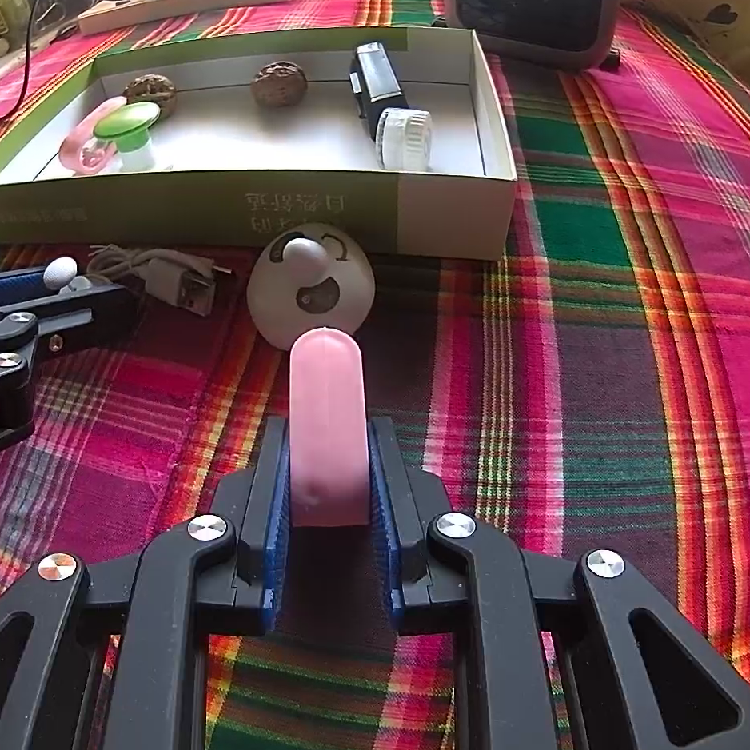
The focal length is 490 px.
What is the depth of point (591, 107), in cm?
23.5
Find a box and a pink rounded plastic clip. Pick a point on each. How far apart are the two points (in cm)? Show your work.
Box: at (236, 174), depth ≈ 15.3 cm
Pink rounded plastic clip: at (325, 408), depth ≈ 11.0 cm
Offset in the image plane ≈ 7.2 cm
Depth offset = 15.3 - 11.0 = 4.3 cm
Distance = √(offset in the image plane² + depth offset²) = √(7.2² + 4.3²) = 8.4 cm
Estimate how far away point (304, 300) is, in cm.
14.2
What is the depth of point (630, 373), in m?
0.132
